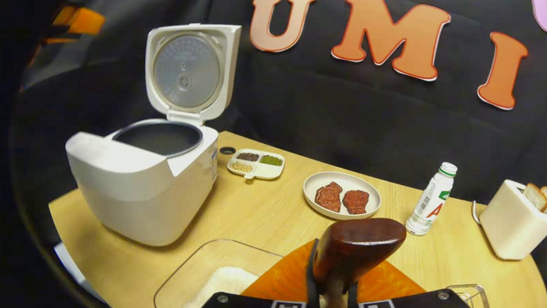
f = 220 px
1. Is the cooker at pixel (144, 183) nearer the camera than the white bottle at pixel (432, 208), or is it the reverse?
The cooker
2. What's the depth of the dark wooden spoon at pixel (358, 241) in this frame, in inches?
Roughly 2.6in
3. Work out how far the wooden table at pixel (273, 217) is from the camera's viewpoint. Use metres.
Roughly 0.454m
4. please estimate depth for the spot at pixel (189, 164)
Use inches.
Roughly 13.4in
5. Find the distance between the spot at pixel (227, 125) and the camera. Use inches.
Roughly 42.7in
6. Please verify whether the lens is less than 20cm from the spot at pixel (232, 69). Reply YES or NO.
NO
